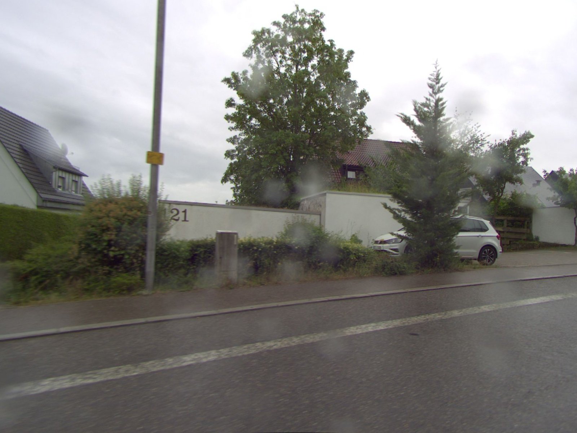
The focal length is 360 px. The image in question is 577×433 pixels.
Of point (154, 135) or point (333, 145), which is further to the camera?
point (333, 145)

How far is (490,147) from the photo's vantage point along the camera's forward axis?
19837mm

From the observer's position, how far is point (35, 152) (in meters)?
23.5

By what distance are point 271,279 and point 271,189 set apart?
1384 centimetres

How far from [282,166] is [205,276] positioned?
14036 mm

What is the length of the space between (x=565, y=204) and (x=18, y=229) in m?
27.3

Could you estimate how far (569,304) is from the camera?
245 inches

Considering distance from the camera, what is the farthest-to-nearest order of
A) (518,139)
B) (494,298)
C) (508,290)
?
1. (518,139)
2. (508,290)
3. (494,298)

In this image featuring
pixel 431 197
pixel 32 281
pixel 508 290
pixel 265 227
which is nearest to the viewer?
pixel 32 281

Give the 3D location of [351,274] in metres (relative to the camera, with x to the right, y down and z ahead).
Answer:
(1.50, 1.33, 8.39)

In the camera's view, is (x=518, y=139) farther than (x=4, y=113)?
No

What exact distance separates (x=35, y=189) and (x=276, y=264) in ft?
66.8

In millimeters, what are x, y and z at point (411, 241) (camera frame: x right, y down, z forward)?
(3226, 633, 9253)

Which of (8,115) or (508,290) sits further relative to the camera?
(8,115)

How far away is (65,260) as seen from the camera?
6214 millimetres

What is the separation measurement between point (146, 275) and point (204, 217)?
6.42 m

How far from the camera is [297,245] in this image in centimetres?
805

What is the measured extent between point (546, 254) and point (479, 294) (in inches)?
447

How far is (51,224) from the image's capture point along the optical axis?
57.2ft

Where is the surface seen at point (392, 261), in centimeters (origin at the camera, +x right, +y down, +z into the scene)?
(261, 107, 884)

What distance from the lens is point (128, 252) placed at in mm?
6508

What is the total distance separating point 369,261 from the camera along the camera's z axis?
8.85 metres

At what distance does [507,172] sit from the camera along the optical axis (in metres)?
21.5
